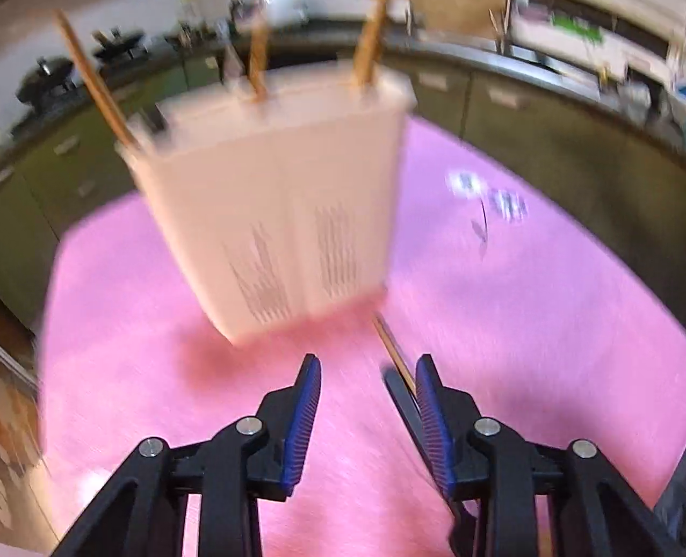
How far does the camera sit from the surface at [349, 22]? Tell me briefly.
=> Close to 46.9 inches.
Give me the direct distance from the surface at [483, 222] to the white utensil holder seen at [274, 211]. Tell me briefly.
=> About 9.5 inches, straight-line.
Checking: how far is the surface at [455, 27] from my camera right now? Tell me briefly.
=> Looks like 36.7 inches.
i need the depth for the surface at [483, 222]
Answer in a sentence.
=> I'd estimate 12.6 inches.
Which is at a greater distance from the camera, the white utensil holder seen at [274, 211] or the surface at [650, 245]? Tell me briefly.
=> The surface at [650, 245], I'd say.
